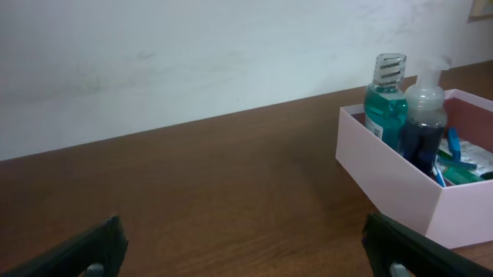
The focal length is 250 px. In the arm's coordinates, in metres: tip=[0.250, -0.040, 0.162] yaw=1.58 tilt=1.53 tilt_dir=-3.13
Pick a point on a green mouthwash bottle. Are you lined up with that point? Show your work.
Green mouthwash bottle: at (386, 104)
Going straight down, the gripper lands: below the picture
Error right in the picture ≈ 0.160 m
Error up in the picture ≈ 0.209 m
Picture right, in the arm's axes = (cos(yaw), sin(yaw)) = (cos(1.58), sin(1.58)) = (-0.009, 1.000)
Picture up, in the arm's axes = (-sin(yaw), cos(yaw)) = (-1.000, -0.009)
Move = error right * picture right + error up * picture up = 0.160 * (-0.009, 1.000) + 0.209 * (-1.000, -0.009) = (-0.210, 0.158) m
New position = tip + move = (0.250, -0.040) + (-0.210, 0.158) = (0.040, 0.118) m
Length of the move = sqrt((-0.210)^2 + 0.158^2) = 0.263 m
Lined up (within 0.02 m)? 0.263 >= 0.02, so no
